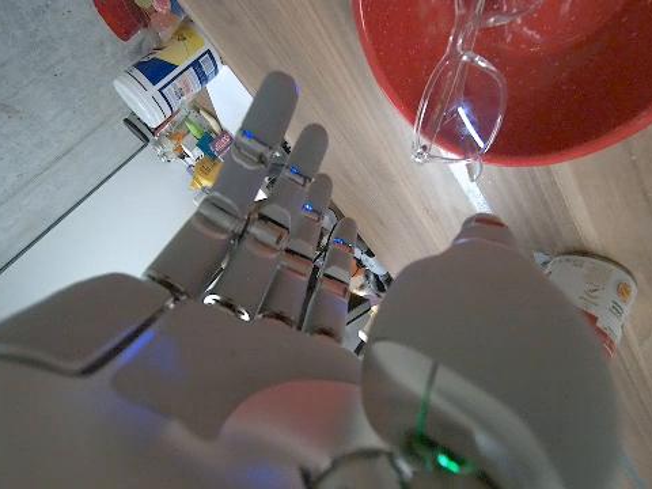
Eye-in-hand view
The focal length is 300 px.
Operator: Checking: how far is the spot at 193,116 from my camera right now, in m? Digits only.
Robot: 1.02
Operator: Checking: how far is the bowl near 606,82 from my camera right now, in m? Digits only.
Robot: 0.16
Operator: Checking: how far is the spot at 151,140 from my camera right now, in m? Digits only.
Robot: 0.88
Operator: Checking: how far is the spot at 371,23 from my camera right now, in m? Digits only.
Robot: 0.20
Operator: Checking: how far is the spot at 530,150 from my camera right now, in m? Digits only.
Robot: 0.18
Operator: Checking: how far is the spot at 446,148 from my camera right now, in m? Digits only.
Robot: 0.21
